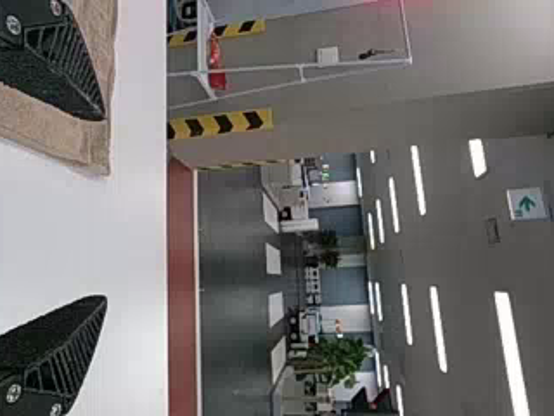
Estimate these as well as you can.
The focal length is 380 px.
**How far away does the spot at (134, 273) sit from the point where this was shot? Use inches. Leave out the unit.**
19.6

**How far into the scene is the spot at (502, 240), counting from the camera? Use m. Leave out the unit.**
3.680

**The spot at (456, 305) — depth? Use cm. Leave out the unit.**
514.0

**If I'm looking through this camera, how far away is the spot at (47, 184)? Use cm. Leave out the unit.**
34.7

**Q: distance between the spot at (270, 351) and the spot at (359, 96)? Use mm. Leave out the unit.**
5152

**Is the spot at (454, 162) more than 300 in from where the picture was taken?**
No.

